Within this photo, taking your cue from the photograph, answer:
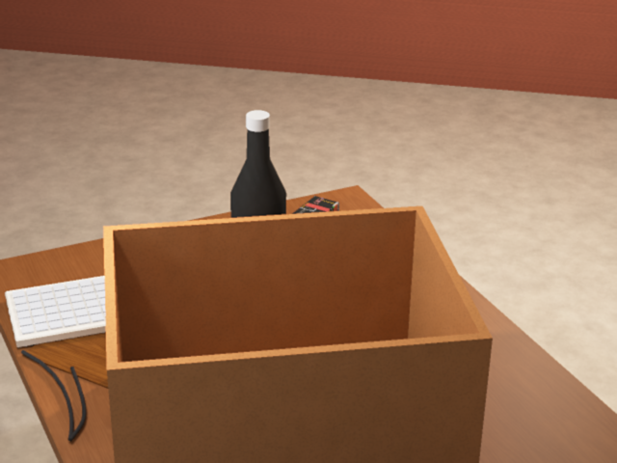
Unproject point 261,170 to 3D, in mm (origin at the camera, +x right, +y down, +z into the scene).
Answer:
(-62, -81, 1555)

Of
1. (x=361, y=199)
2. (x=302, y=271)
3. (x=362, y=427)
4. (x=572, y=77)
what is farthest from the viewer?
(x=572, y=77)

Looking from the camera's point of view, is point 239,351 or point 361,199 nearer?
point 239,351

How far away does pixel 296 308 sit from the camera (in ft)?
5.01

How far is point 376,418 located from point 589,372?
145.8cm

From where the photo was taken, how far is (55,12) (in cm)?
421.6

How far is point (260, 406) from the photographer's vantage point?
48.46 inches

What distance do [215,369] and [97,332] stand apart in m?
0.46

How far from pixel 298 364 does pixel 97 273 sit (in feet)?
2.10

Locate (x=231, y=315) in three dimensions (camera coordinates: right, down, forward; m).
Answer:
(-0.099, 0.108, 1.516)

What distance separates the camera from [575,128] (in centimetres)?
376.9

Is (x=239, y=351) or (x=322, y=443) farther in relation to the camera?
(x=239, y=351)

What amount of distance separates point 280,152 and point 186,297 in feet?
6.94

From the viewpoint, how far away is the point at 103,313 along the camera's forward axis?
1.64 metres

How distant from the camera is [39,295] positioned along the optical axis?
5.496ft

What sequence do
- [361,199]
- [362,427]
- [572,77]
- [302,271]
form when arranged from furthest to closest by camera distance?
[572,77] > [361,199] > [302,271] > [362,427]

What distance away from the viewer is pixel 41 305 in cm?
165.9

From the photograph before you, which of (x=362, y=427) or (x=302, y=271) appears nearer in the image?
(x=362, y=427)

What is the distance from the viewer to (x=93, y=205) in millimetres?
3264

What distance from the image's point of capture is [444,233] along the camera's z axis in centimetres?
315.3

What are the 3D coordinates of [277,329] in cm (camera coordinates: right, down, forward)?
(-4.1, 12.8, 153.7)

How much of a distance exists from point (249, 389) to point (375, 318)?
37.2 centimetres

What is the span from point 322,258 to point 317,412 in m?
0.29
